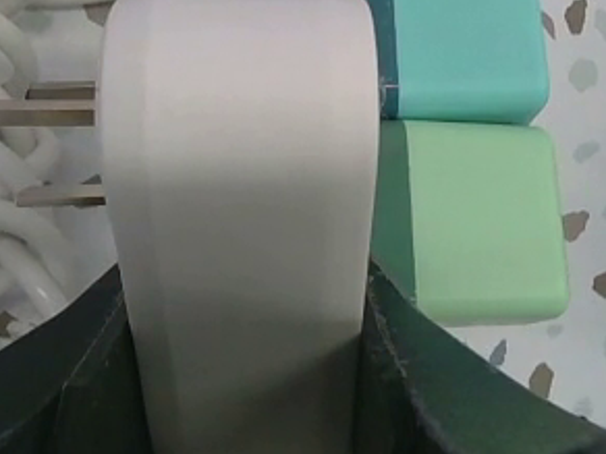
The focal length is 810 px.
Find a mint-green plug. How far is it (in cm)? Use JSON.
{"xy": [470, 222], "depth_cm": 15.9}
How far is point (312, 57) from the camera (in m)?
0.086
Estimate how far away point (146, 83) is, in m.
0.084
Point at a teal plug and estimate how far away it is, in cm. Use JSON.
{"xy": [463, 30], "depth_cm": 16.9}
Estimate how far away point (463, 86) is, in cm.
16.6
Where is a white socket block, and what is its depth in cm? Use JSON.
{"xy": [241, 144], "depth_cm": 8.5}
